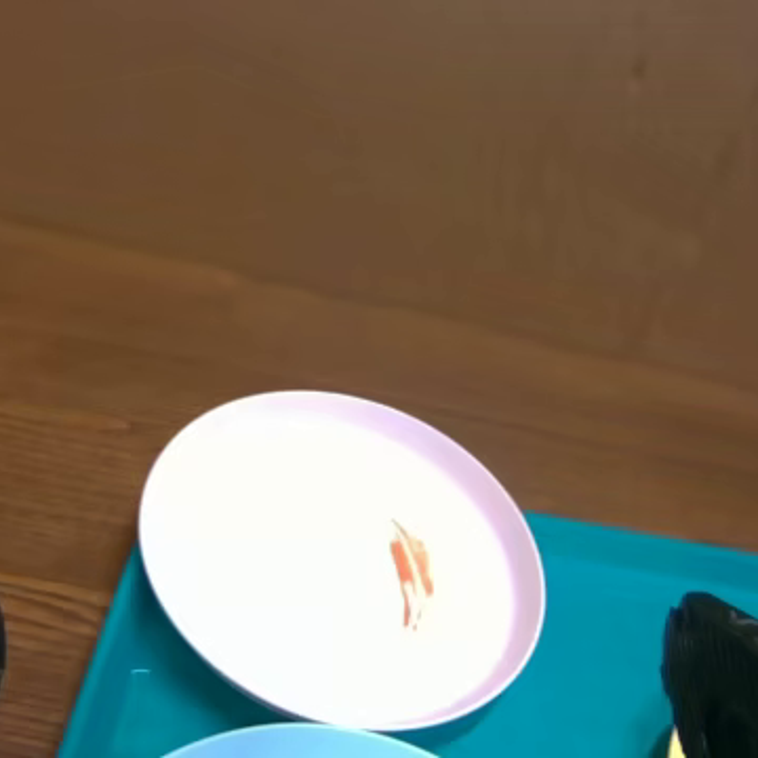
From the end effector fingertips to the white plate near (293, 481) it is 25.6 cm.
In the eye-in-hand camera, the up/down gap between the gripper's aim and the turquoise tray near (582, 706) is 18.1 cm down.
Lining my fingers up with the turquoise tray takes a sideways move of 10.6 cm right.
The approach depth from the fingertips to the turquoise tray is about 12.9 cm.
